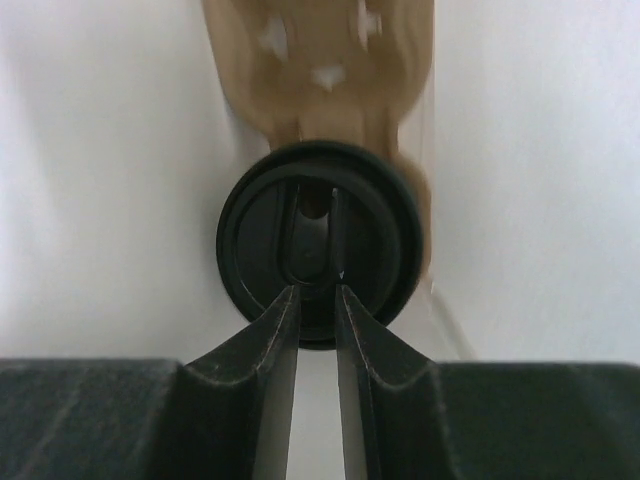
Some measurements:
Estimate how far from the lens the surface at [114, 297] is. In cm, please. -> The camera is 23.1 cm from the surface at [114, 297].
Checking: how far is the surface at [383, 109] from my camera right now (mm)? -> Close to 179 mm.
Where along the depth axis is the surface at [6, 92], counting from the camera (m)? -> The depth is 0.176 m.
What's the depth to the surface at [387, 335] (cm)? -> Approximately 9.5 cm.
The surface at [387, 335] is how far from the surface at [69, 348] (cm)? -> 20.7 cm or so.
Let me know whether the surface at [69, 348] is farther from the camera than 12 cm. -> yes
